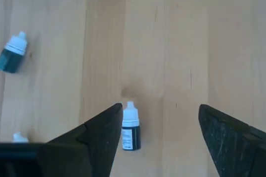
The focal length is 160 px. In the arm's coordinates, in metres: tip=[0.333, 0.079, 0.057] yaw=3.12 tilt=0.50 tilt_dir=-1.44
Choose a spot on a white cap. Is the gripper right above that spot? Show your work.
White cap: pixel (130, 115)
Where the gripper would land: (160, 113)
Error right in the image ≈ -0.030 m
Error up in the image ≈ -0.002 m
Image right, in the arm's axes = (cos(yaw), sin(yaw)) = (cos(3.12), sin(3.12)) = (-1.000, 0.022)
Image up, in the arm's axes = (-sin(yaw), cos(yaw)) = (-0.022, -1.000)
Move = error right * image right + error up * image up = -0.030 * (-1.000, 0.022) + (-0.002) * (-0.022, -1.000) = (0.030, 0.001) m
Target = tip + move = (0.333, 0.079) + (0.030, 0.001) = (0.363, 0.080) m
Length of the move = sqrt(0.030^2 + 0.001^2) = 0.030 m
Lined up (within 0.02 m)? 0.030 >= 0.02, so no
